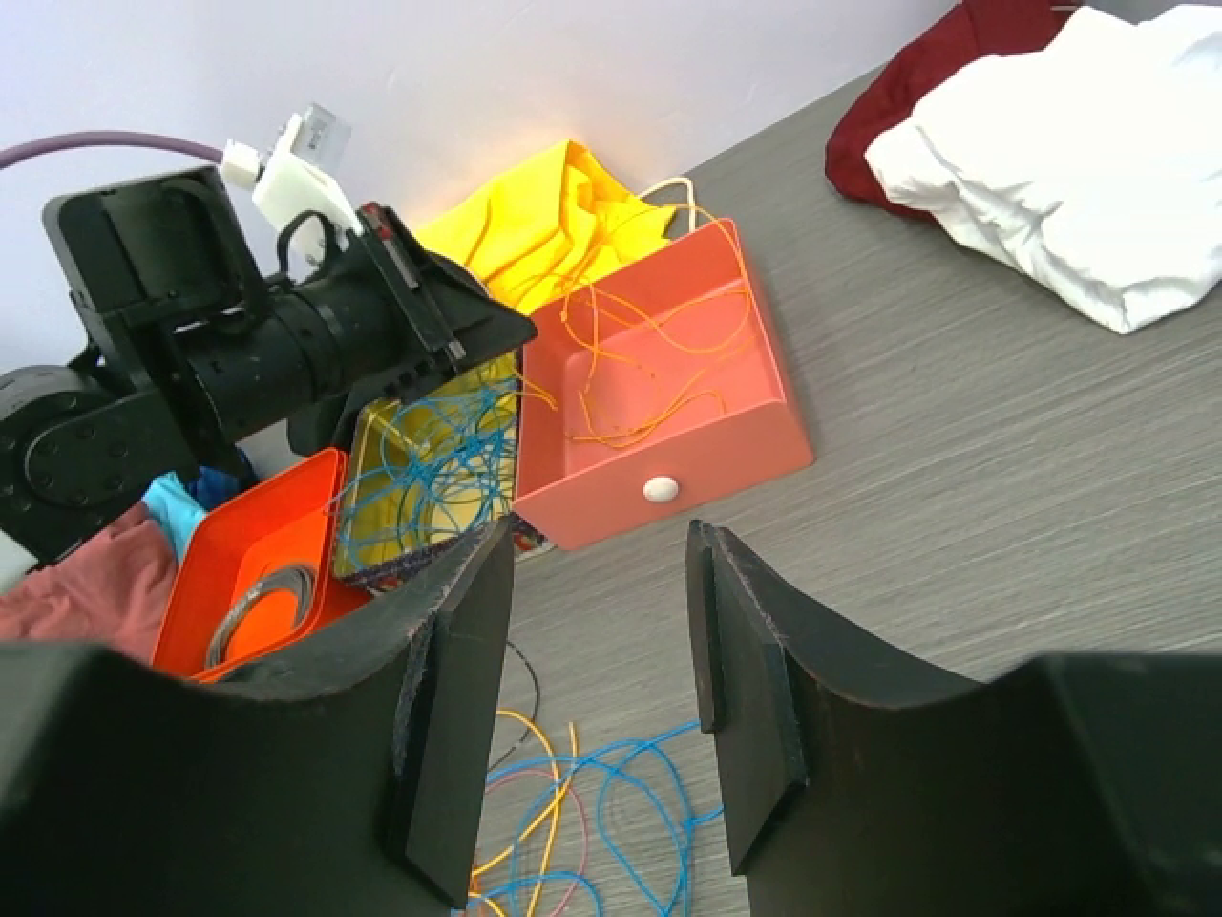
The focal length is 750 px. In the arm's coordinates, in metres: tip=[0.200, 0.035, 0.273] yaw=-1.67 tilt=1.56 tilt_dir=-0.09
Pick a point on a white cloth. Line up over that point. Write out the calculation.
White cloth: at (1066, 161)
Where the gripper would land: (913, 830)
Offset right in the picture ≈ 0.165 m
Offset up in the picture ≈ 0.277 m
Picture right, in the arm's axes = (cos(yaw), sin(yaw)) = (cos(-1.67), sin(-1.67)) = (-0.099, -0.995)
Picture up, in the arm's axes = (-sin(yaw), cos(yaw)) = (0.995, -0.099)
Move = offset right * picture right + offset up * picture up = 0.165 * (-0.099, -0.995) + 0.277 * (0.995, -0.099) = (0.259, -0.192) m
Goal = tip + move = (0.200, 0.035) + (0.259, -0.192) = (0.459, -0.157) m
Distance to move = sqrt(0.259^2 + (-0.192)^2) = 0.322 m
Lined up to begin with (within 0.02 m)? 0.322 >= 0.02, so no
